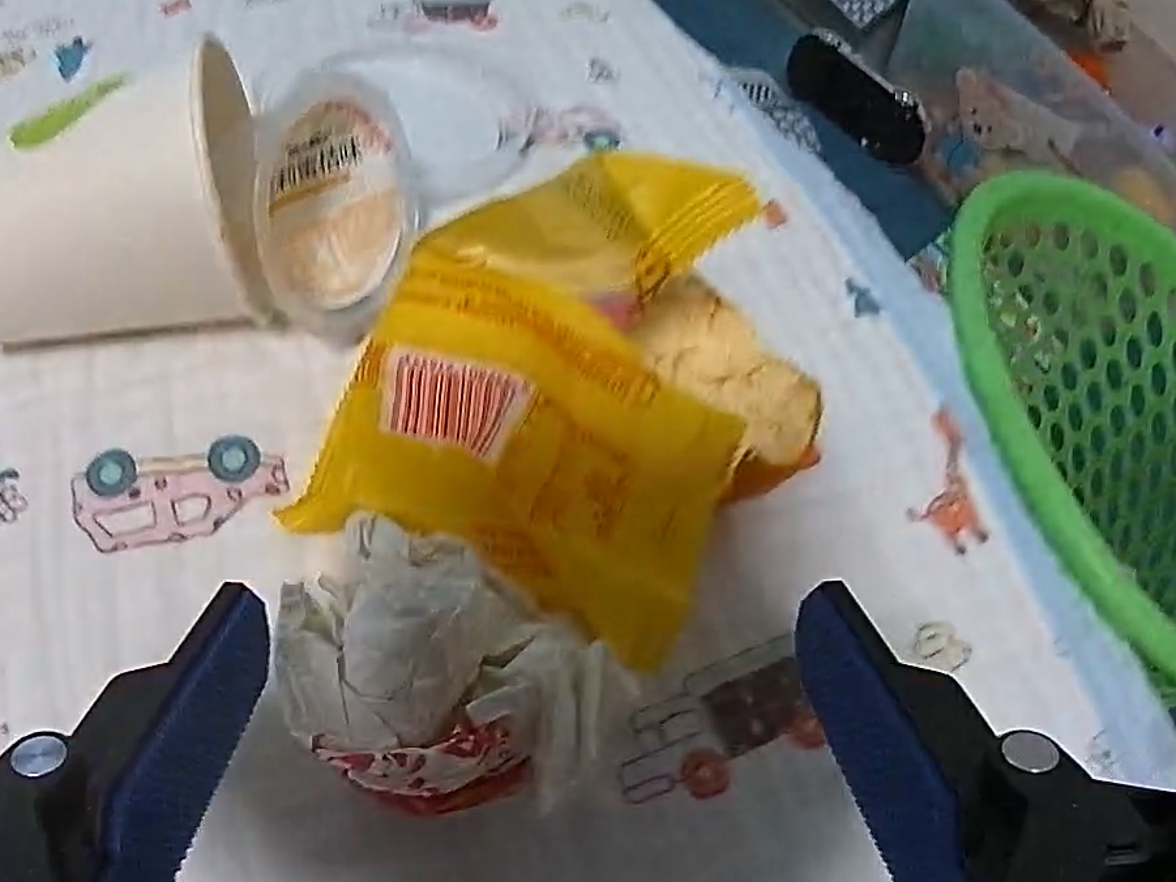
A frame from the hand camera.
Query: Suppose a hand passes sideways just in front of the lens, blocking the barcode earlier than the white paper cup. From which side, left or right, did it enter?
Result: right
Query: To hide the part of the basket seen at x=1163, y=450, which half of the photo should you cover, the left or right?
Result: right
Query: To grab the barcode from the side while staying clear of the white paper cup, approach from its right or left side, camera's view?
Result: right
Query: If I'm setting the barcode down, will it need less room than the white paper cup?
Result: yes
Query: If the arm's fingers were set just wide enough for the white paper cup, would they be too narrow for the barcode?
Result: no
